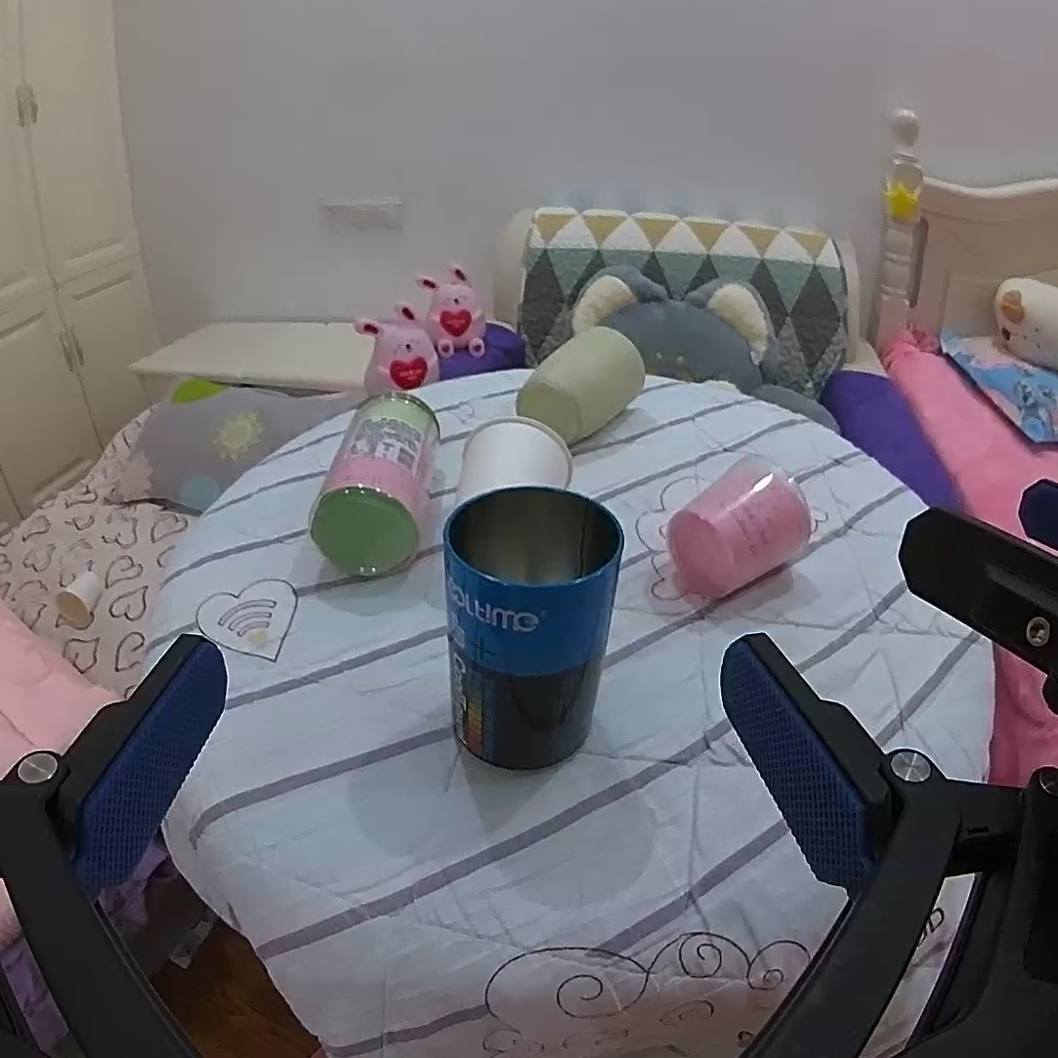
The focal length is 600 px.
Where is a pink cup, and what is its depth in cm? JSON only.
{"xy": [751, 522], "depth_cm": 30.2}
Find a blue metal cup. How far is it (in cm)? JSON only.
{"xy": [529, 557], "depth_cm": 25.2}
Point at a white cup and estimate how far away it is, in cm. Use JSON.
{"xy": [507, 451], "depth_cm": 36.2}
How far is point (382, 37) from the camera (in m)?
1.191
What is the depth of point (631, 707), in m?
0.263
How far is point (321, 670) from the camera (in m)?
0.293
